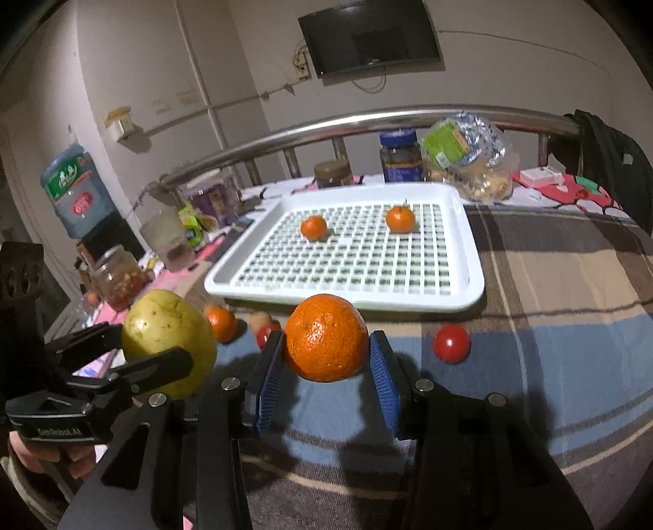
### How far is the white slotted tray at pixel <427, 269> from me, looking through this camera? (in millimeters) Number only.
253

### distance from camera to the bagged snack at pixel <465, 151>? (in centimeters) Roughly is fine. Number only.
33

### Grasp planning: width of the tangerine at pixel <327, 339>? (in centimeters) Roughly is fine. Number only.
4

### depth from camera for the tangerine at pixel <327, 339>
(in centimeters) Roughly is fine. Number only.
10

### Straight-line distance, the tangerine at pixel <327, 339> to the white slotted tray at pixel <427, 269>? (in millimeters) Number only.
187

